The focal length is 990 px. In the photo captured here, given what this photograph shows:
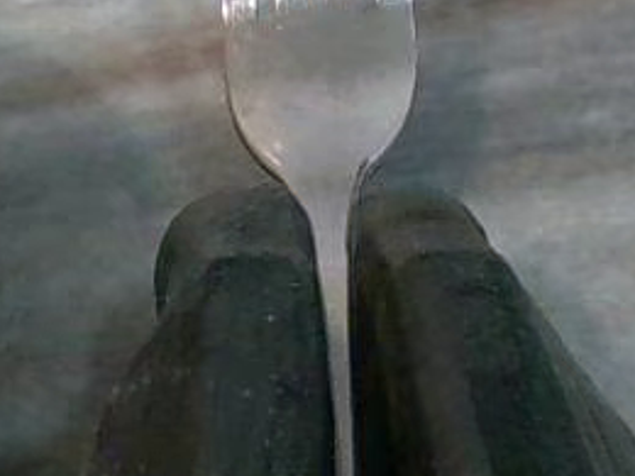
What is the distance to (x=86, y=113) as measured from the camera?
5.18 inches

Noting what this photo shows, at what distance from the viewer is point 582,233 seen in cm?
10.8

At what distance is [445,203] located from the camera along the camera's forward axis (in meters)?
0.106

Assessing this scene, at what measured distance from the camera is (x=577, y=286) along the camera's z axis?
0.342ft

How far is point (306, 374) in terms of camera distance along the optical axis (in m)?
0.068

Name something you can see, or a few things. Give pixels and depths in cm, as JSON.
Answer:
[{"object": "four-tined metal fork", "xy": [323, 84], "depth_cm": 12.3}]

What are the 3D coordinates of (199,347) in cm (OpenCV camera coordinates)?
(-0.8, 0.8, 6.9)

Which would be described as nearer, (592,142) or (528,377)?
(528,377)

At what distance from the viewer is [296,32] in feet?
0.420

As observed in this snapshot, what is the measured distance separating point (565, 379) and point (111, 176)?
6.9 centimetres

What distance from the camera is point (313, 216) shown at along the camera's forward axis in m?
0.113

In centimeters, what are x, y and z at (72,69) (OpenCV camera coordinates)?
(-3.5, -2.4, 13.8)

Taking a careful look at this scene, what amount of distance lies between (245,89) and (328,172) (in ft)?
0.057

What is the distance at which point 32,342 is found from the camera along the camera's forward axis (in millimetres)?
112

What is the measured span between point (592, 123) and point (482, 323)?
5.1 cm

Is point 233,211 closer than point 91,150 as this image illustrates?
Yes

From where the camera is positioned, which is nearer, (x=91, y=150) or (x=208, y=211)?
(x=208, y=211)

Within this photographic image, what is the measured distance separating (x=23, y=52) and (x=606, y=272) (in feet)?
0.288
